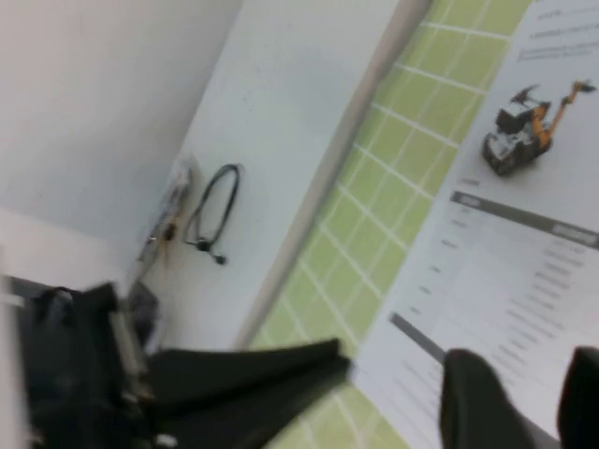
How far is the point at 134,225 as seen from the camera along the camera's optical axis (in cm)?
114.9

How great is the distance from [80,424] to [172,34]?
3.040 ft

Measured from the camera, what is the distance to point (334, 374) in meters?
0.197

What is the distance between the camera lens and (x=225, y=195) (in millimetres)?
802

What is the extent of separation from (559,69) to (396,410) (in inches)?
8.94

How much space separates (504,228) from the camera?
327mm

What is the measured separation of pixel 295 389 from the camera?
194mm

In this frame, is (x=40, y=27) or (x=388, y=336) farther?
(x=40, y=27)

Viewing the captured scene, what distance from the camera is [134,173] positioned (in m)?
1.104

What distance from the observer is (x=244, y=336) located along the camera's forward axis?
61.9cm

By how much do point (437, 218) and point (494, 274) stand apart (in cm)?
7.0

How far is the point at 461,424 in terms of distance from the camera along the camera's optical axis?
0.284 feet

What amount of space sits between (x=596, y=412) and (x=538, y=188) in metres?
0.226

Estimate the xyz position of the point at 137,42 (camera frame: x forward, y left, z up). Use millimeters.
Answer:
(1002, 281, 341)

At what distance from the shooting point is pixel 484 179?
1.157 ft

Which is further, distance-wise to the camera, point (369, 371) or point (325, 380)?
point (369, 371)

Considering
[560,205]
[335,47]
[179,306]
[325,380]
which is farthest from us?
[179,306]

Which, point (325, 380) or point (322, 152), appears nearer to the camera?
point (325, 380)

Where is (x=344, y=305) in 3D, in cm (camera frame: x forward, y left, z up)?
(45.7, -3.8, -5.5)

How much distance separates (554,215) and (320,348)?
16.7 centimetres

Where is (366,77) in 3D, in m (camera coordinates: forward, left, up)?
(0.526, -0.064, 0.148)

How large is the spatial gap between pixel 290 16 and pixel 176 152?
0.429m

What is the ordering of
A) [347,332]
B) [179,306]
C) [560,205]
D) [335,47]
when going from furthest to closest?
[179,306] > [335,47] > [347,332] > [560,205]
